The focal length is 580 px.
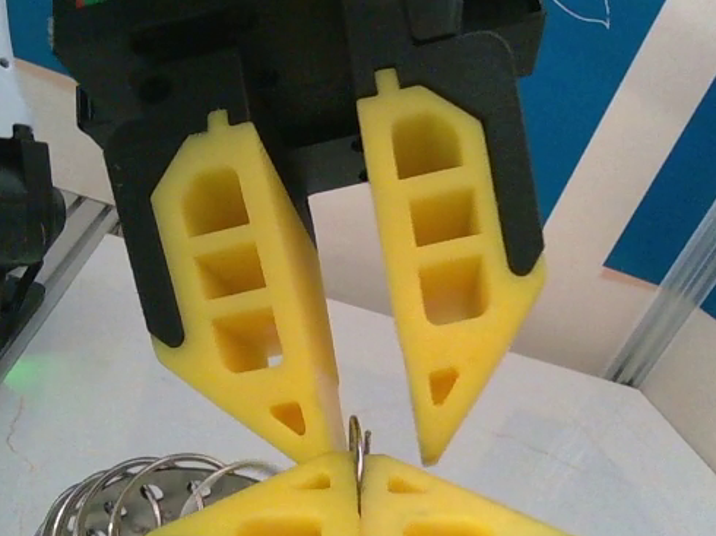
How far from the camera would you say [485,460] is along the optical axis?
49.2cm

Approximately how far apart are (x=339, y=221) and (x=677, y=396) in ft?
1.663

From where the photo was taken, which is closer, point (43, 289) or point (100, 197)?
point (43, 289)

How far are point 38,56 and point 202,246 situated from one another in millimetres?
601

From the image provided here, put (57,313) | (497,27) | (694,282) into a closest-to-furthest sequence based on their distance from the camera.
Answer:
(497,27) → (57,313) → (694,282)

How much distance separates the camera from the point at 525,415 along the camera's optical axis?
591mm

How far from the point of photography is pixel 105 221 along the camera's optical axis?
61.4cm

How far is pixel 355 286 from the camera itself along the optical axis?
0.725 meters

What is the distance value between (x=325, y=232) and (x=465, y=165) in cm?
59.9

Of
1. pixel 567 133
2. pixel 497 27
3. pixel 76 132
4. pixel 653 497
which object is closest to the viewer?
pixel 497 27

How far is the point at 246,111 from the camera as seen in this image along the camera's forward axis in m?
0.097

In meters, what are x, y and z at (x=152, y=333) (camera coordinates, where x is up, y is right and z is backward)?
(-0.011, -0.034, -0.096)

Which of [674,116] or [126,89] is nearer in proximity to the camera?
[126,89]

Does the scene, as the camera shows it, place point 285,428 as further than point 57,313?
No

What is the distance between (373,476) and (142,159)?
0.207 feet

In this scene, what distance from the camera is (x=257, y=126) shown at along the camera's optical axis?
0.333ft

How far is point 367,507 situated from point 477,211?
0.158 ft

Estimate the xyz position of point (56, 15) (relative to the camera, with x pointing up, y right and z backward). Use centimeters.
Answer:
(4.5, -5.4, -10.2)

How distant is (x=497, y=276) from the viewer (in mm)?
93

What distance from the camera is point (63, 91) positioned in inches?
23.33

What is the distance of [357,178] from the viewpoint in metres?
0.152

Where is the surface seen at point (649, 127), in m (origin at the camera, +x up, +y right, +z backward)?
(0.169, 0.351, -0.691)

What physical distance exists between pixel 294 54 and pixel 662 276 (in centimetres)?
80.6
